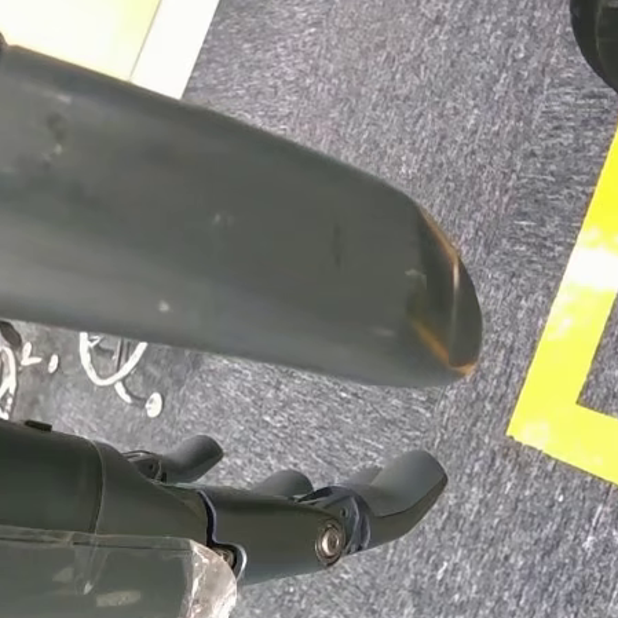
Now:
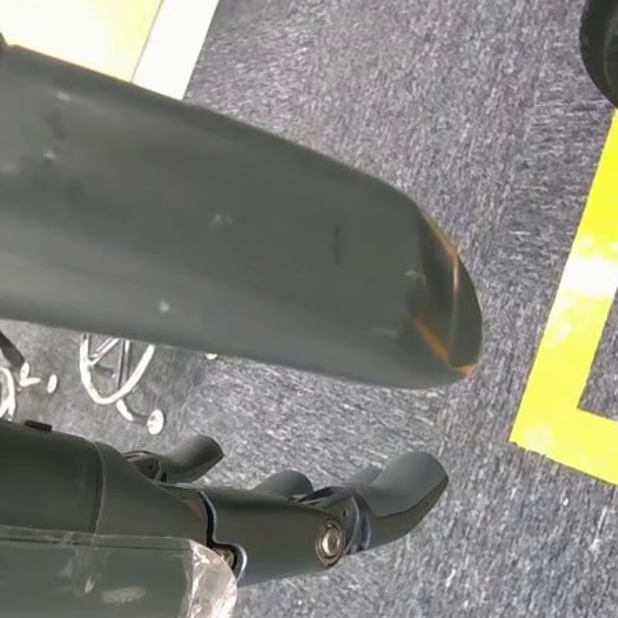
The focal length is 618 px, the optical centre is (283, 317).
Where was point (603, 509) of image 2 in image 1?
[598, 507]
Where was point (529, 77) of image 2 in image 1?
[539, 63]
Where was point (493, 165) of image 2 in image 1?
[500, 153]
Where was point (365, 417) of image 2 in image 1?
[362, 406]
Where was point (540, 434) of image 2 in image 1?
[537, 429]
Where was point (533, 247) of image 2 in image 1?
[537, 237]
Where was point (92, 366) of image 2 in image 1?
[93, 347]
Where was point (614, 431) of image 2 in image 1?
[613, 428]
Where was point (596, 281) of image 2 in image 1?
[600, 274]
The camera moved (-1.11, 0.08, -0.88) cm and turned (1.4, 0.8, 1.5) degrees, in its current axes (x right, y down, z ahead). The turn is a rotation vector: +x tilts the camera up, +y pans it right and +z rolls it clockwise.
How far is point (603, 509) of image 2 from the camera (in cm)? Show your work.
In image 1: (598, 507)
Lens distortion: small
Without the rotation = (598, 507) rotated by (-1.4, -0.8, -1.5) degrees = (595, 514)
Shift in x = 595 - 603 = -8 px, too small to triangulate
Depth ≈ 52.3 cm
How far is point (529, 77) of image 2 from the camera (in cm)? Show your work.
In image 1: (539, 63)
Lens distortion: small
Without the rotation = (539, 63) rotated by (-1.4, -0.8, -1.5) degrees = (520, 75)
Shift in x = 520 - 529 = -9 px, too small to triangulate
Depth ≈ 64.6 cm
